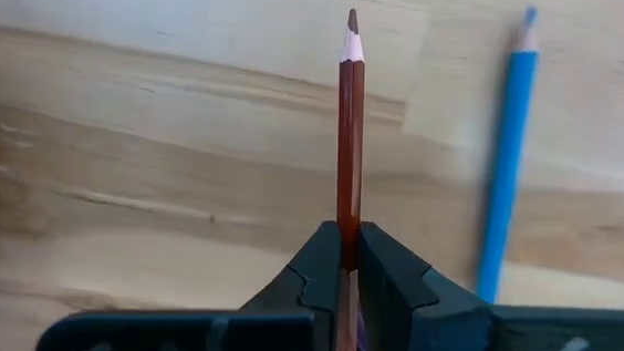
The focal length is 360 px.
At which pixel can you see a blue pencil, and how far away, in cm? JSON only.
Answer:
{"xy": [503, 165], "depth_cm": 13.4}

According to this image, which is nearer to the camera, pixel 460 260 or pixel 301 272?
pixel 301 272

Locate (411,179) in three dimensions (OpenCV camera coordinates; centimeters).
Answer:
(3.9, 0.2, 14.0)

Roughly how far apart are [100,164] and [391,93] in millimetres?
113

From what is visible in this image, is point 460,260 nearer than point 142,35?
No

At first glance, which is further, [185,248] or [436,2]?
[185,248]

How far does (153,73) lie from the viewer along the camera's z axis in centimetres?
12.8

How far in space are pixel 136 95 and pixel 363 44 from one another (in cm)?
8.3

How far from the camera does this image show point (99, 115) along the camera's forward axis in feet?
0.433

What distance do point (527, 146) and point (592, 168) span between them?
3.0 centimetres

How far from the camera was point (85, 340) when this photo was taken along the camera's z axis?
35 mm

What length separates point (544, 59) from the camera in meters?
0.128

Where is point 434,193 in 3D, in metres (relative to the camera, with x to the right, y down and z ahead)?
(0.049, 0.007, 0.142)

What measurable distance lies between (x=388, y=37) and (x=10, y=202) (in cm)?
15.7

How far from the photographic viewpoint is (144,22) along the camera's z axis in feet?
0.405

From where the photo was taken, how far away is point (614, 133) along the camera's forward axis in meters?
0.136

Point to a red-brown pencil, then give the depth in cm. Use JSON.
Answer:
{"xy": [349, 142], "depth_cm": 10.2}

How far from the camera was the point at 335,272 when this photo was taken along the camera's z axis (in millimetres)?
73

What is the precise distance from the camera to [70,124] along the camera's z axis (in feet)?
0.435
